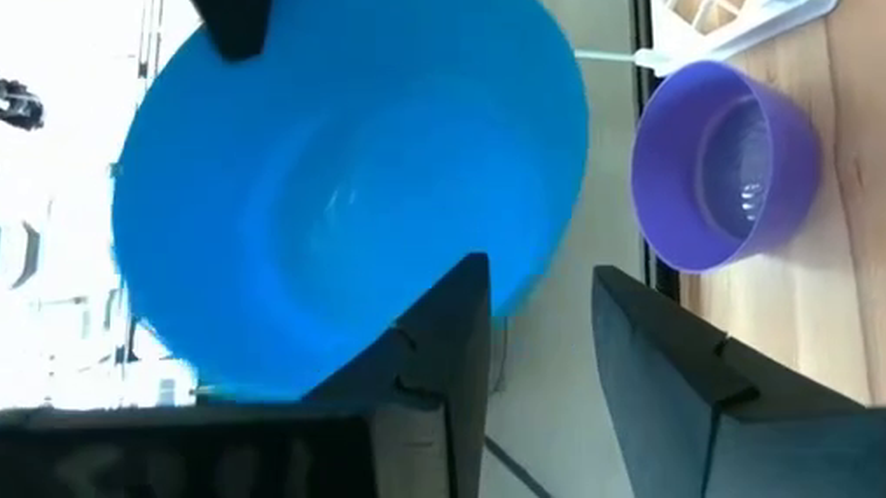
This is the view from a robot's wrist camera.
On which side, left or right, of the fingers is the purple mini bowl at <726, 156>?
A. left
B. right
B
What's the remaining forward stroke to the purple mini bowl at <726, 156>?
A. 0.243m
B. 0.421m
A
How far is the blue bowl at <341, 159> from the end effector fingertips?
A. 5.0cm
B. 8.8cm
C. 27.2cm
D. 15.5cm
B
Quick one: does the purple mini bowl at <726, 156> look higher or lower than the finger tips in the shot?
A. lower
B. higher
B
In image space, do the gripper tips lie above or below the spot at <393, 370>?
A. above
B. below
A
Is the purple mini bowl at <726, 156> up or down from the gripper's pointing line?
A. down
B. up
A
